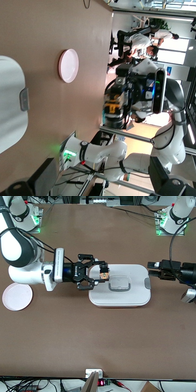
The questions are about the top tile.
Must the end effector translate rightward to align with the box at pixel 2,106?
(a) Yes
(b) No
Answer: (b)
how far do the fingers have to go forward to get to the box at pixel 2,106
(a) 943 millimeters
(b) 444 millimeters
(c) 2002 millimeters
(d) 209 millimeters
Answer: (d)
